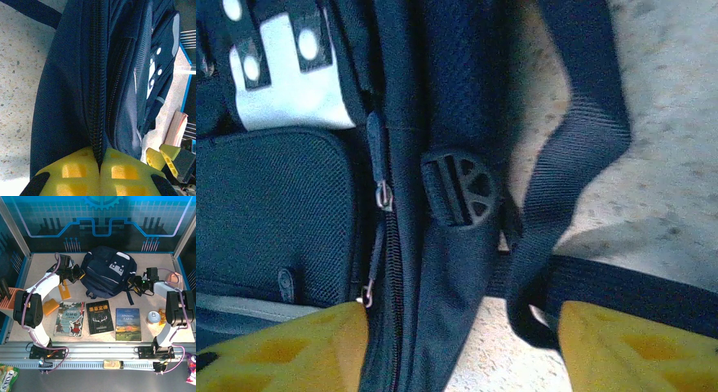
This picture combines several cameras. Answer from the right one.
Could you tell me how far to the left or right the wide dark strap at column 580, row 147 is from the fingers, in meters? 0.038 meters to the right
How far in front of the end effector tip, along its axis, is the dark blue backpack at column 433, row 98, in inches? 2.3 inches
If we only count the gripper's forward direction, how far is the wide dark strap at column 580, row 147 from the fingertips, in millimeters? 34 millimeters
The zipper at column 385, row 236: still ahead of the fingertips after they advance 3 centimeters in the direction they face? yes
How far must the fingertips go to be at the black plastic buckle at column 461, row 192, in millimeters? 43 millimeters
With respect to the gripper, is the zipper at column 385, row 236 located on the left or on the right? left
